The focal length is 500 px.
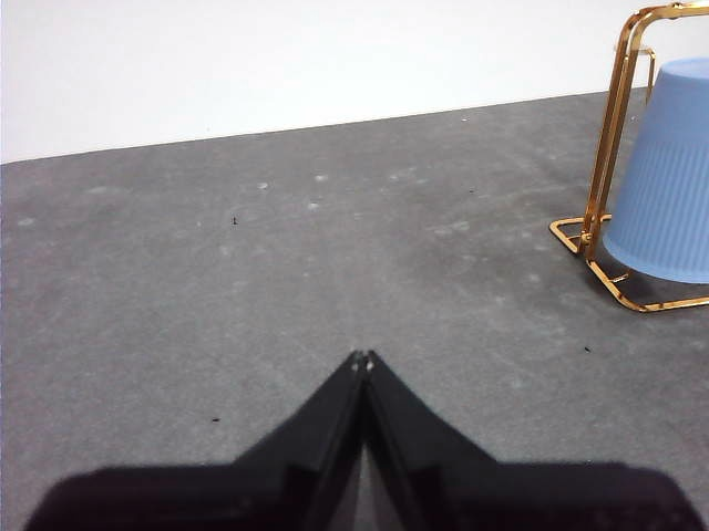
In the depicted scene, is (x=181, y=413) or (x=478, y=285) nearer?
(x=181, y=413)

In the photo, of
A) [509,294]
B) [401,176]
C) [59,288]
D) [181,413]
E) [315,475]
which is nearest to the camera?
[315,475]

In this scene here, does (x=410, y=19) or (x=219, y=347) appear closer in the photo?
(x=219, y=347)

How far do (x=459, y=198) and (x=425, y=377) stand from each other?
244mm

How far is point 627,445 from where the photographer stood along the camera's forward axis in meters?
0.247

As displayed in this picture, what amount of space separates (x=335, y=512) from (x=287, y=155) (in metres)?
0.573

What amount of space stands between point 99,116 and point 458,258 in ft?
1.760

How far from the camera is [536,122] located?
0.662 metres

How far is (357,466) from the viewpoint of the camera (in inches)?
4.85

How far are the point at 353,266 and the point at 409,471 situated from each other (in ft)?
1.077

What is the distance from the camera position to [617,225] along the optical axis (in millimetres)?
304

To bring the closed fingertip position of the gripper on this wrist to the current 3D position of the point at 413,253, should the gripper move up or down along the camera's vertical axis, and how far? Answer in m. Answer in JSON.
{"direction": "up", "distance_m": 0.037}

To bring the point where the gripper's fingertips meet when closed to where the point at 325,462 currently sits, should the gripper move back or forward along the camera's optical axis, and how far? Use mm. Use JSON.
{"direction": "back", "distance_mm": 54}

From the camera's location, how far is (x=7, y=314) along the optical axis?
1.223ft

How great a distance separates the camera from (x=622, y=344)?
30.6 cm

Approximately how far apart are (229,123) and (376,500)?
672mm

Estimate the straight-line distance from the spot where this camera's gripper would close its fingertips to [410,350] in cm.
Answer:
18.5

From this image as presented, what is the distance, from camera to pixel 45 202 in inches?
21.43

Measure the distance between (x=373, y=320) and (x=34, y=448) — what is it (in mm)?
205

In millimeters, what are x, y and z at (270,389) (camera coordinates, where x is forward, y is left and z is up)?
(293, 53, -72)

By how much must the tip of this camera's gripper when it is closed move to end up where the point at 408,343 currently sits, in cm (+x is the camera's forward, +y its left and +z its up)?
(18.6, -2.9, -2.2)

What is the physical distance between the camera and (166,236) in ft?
1.519

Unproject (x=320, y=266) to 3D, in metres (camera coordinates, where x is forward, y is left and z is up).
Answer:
(0.404, 0.034, 0.000)

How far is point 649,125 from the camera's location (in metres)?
0.273

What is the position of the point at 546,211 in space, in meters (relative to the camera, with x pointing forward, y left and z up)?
(0.456, -0.166, 0.049)

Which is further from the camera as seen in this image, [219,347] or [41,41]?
[41,41]

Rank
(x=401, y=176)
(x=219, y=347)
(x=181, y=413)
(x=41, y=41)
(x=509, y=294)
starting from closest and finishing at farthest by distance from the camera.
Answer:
(x=181, y=413)
(x=219, y=347)
(x=509, y=294)
(x=401, y=176)
(x=41, y=41)
